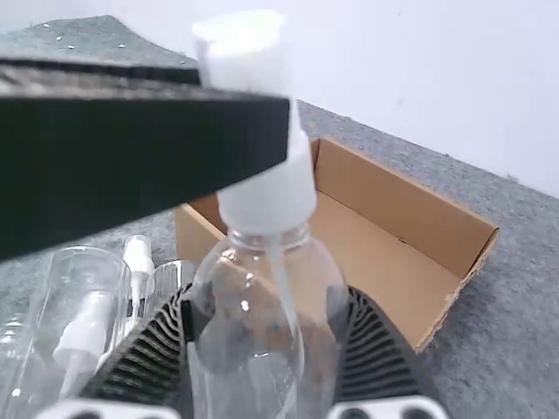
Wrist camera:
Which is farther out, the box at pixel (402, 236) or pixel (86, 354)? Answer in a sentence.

In terms of distance to the camera, between the box at pixel (402, 236) and pixel (86, 354) the larger belongs to the box at pixel (402, 236).

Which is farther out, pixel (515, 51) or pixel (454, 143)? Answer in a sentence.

In terms of distance to the camera, between pixel (515, 51) and pixel (454, 143) the larger belongs to pixel (454, 143).

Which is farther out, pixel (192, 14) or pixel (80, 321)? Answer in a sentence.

In terms of distance to the camera, between pixel (192, 14) and pixel (80, 321) the larger belongs to pixel (192, 14).

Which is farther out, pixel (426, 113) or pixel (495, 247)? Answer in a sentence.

In terms of distance to the camera, between pixel (426, 113) and pixel (495, 247) the larger belongs to pixel (426, 113).

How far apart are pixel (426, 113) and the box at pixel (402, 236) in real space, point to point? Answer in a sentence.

From pixel (426, 113) to the box at pixel (402, 236) it is 17.9 cm.

